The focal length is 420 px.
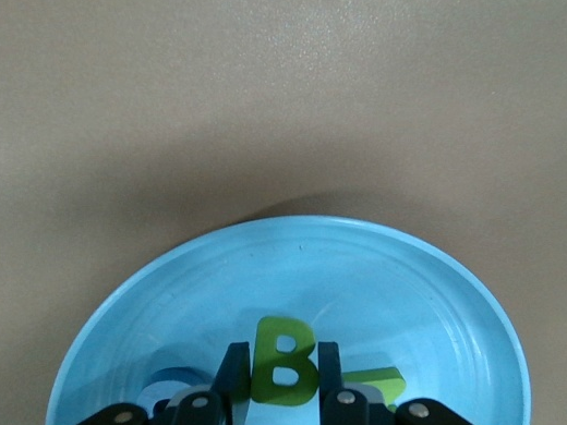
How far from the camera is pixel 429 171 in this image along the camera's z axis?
17.3 cm

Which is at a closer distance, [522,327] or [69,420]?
[69,420]

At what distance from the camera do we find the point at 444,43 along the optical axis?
0.529 ft

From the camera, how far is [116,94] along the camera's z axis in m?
0.16

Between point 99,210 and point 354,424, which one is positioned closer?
point 354,424

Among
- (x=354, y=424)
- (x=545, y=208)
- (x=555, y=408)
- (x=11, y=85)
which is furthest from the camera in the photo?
(x=555, y=408)

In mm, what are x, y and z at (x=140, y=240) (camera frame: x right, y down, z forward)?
(-58, 11, 174)

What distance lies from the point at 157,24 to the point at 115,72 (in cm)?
2.4

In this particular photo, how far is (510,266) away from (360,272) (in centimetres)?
7.2

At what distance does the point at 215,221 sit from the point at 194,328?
4.6 cm

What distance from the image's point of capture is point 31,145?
164 millimetres

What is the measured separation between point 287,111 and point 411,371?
128mm

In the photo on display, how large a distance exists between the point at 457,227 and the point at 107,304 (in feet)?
0.47

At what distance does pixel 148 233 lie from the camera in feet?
0.57

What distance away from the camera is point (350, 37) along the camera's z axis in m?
0.16

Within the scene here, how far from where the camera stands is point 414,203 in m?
0.18

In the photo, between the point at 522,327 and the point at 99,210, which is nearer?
the point at 99,210

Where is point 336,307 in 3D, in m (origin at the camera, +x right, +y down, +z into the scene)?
(0.023, 0.041, 0.180)

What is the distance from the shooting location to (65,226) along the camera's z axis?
17.2 centimetres

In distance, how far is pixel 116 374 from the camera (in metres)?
0.18

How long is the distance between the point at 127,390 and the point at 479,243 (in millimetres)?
165

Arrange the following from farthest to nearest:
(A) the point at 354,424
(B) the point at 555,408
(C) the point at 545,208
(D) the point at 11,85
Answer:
(B) the point at 555,408, (C) the point at 545,208, (D) the point at 11,85, (A) the point at 354,424

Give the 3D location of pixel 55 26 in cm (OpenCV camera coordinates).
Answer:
(-8.1, -6.6, 15.4)
